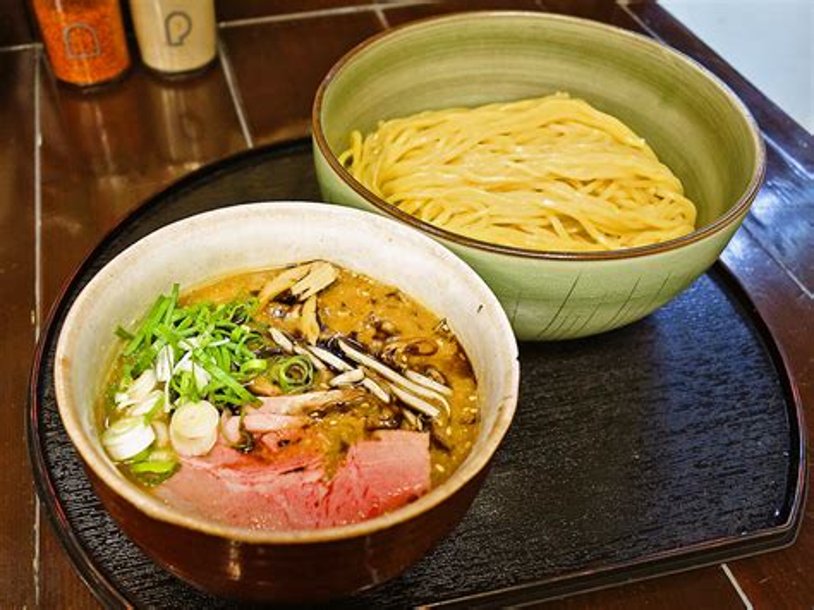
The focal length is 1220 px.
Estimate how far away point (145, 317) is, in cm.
44.4
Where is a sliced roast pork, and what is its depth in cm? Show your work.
Position in the image: (301, 478)
Endpoints: (157, 492), (428, 471)
Span in pixels = sqrt((428 - 157)^2 + (492 - 471)^2) = 272 px
Physical span: about 9.0 cm
Distance = focal length * physical span / span in pixels = 1220 * 9.0 / 272 = 40.4 cm
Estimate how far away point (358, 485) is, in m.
0.403
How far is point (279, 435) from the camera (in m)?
0.414
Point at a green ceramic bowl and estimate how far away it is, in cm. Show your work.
Position in the image: (540, 71)
Endpoints: (337, 64), (742, 219)
Span in pixels = sqrt((742 - 337)^2 + (219 - 64)^2) = 434 px
Physical span: about 18.9 cm
Distance = focal length * physical span / span in pixels = 1220 * 18.9 / 434 = 53.1 cm
